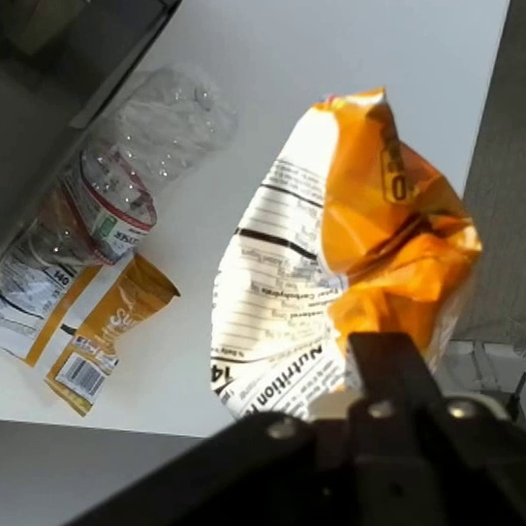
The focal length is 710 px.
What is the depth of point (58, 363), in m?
0.58
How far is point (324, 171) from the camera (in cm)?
17.5
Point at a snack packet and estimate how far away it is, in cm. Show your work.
Position in the image: (354, 248)
Endpoints: (242, 218), (454, 324)
Apparent span = √((454 - 242)² + (324 - 218)²) = 237 px
Actual span ≈ 6.0 cm
Distance from the camera = focal length × actual span / apparent span = 710 × 6.0 / 237 = 18.0 cm
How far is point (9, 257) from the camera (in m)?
0.53
